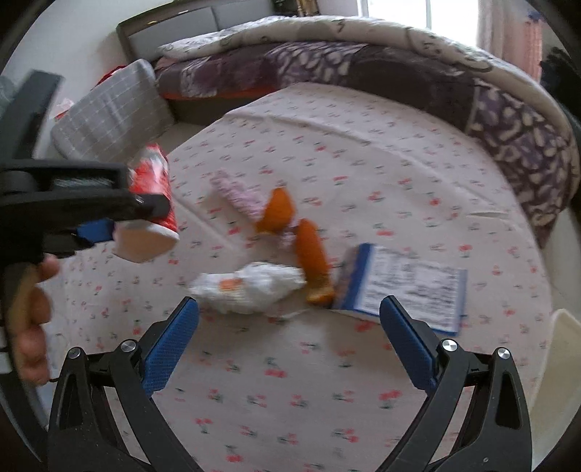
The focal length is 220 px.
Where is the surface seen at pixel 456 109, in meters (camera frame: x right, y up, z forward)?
(0.297, 0.231, 0.268)

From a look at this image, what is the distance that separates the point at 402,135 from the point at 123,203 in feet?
1.052

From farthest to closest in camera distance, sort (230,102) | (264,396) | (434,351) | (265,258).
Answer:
1. (230,102)
2. (265,258)
3. (264,396)
4. (434,351)

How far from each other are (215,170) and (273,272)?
7.52 inches

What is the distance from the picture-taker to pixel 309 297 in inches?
6.54

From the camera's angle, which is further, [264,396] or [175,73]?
[175,73]

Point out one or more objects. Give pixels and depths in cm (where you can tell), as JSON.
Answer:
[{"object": "grey checked pillow", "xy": [113, 113]}, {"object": "crumpled white tissue", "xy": [251, 287], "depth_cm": 15.7}, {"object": "blue-edged printed booklet", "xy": [403, 287], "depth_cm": 14.5}]

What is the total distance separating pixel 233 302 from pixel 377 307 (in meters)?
0.103

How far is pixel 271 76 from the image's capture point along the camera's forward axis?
0.479m

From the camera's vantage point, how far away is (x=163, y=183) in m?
0.154

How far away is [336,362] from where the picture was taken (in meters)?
0.142

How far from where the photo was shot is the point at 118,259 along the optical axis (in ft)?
0.750

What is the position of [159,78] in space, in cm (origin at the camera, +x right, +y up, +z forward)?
(-70.5, 85.5, 82.0)

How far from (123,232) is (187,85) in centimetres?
94.0

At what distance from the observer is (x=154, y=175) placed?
0.494ft

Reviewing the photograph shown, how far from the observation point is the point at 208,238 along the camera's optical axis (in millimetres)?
223

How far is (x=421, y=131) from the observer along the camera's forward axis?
0.866 ft

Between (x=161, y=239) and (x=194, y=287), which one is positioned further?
(x=194, y=287)
